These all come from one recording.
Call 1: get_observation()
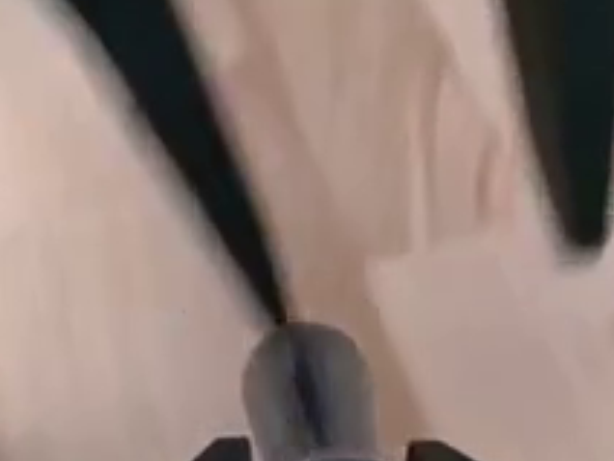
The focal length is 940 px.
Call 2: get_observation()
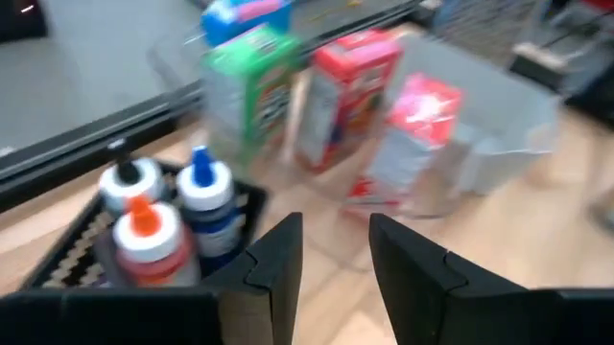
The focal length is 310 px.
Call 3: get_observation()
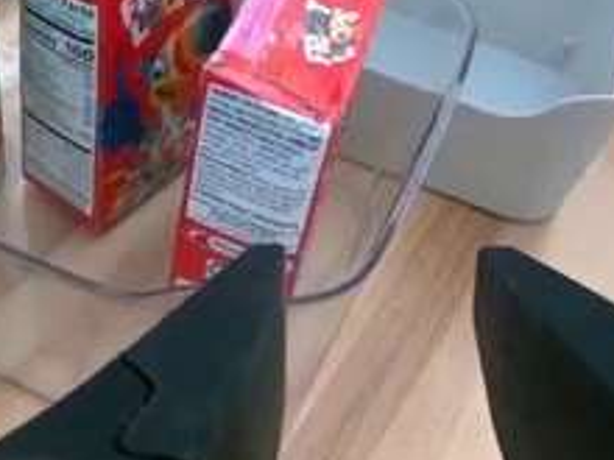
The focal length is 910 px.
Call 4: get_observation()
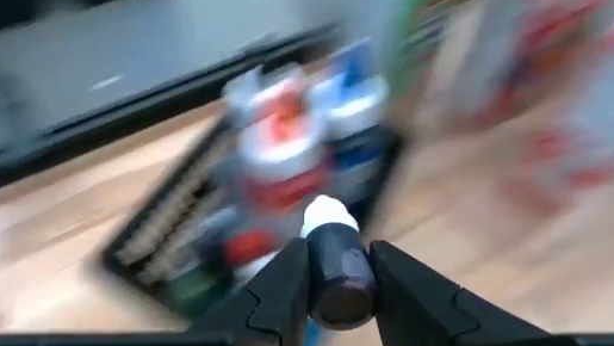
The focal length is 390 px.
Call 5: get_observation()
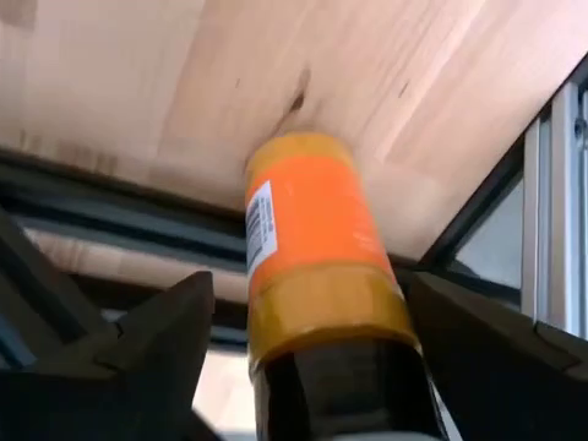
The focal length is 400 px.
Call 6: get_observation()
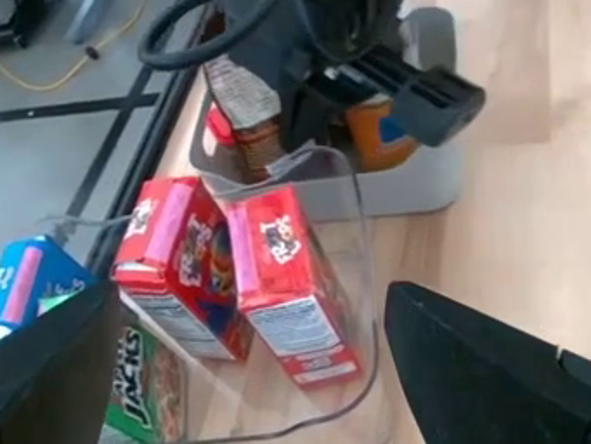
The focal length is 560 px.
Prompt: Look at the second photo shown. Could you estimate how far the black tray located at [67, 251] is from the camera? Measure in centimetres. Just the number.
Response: 18.6

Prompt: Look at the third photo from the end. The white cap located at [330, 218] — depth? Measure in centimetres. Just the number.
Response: 11.2

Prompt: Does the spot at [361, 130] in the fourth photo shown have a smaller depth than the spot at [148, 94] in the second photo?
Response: yes

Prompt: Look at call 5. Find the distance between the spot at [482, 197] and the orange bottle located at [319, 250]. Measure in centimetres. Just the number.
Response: 13.4

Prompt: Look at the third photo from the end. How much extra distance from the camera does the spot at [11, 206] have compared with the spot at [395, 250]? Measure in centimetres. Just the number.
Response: 16.2

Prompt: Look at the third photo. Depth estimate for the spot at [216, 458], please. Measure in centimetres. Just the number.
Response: 6.9

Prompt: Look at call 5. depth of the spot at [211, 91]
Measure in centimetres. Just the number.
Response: 14.7

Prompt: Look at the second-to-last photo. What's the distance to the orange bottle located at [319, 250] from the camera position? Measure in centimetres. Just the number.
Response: 10.7

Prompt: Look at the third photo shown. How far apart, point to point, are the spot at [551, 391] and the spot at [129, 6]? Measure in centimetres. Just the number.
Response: 23.3

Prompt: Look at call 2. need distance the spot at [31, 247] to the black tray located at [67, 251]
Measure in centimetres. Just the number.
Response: 7.5

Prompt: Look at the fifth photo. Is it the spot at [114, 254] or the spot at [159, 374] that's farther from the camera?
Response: spot at [114, 254]

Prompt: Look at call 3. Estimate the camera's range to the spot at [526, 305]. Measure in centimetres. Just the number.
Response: 8.9

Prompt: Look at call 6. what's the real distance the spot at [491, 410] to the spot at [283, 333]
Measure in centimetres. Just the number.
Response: 22.9

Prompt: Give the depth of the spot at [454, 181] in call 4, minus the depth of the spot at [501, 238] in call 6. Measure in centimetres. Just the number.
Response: -12.8

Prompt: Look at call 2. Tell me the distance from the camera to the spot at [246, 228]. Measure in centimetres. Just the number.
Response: 22.9

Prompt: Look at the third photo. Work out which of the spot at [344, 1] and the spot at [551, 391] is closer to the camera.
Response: spot at [551, 391]

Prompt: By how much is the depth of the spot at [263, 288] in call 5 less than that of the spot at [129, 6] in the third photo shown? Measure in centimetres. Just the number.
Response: 17.7

